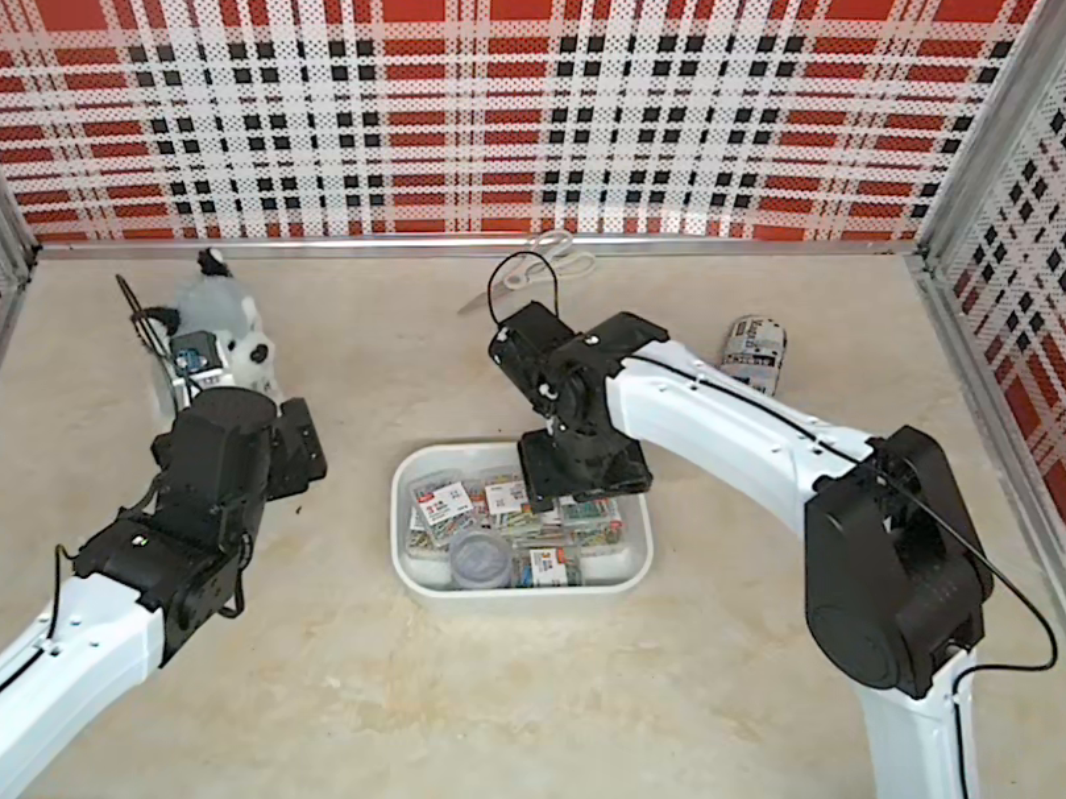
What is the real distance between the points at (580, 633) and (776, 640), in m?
0.186
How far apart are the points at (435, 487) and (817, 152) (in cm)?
65.0
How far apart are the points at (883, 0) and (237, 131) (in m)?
0.734
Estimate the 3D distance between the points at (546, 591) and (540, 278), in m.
0.425
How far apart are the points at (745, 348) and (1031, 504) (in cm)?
34.5
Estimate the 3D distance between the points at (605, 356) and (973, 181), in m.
0.736
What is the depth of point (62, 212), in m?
1.241
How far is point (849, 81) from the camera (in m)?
1.107
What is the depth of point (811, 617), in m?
0.572
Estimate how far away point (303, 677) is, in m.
0.896
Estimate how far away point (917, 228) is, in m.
1.261
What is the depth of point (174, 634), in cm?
58.6
